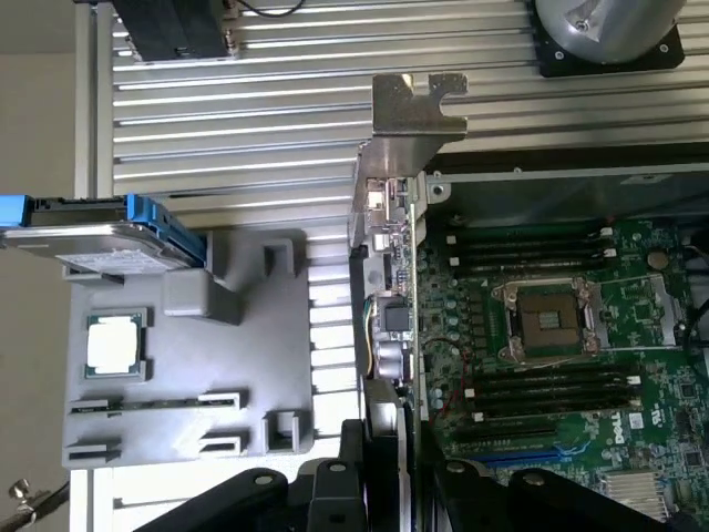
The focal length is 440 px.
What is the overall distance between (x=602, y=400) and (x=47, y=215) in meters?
0.452

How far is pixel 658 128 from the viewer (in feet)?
1.532

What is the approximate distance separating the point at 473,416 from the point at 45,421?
135.0cm

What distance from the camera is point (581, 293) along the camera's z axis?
403 mm

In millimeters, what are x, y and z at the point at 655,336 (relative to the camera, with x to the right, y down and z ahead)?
(281, 61, 402)

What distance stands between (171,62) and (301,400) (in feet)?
1.208

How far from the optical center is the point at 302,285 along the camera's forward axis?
0.412 m

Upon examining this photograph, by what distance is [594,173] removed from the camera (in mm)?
268

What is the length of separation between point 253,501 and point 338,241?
347mm

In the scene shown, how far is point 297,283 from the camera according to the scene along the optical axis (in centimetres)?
41.2

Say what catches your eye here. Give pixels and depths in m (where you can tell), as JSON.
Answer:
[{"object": "square black base plate", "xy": [665, 61], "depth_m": 0.475}, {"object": "motherboard", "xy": [554, 334], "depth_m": 0.397}, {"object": "bracket", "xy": [415, 105]}, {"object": "moulded grey plastic tray", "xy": [260, 345], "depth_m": 0.401}, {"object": "black boxy block", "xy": [178, 33], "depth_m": 0.409}]

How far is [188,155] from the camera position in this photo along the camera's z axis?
44.0 cm

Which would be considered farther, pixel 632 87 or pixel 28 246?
pixel 632 87

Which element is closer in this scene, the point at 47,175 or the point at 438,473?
the point at 438,473

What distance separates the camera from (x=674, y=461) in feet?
1.254

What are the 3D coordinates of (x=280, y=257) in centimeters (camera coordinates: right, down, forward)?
(-6.8, -1.3, 40.6)

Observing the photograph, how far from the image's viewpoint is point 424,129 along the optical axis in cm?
9.9

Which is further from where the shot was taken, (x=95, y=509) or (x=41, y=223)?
(x=95, y=509)
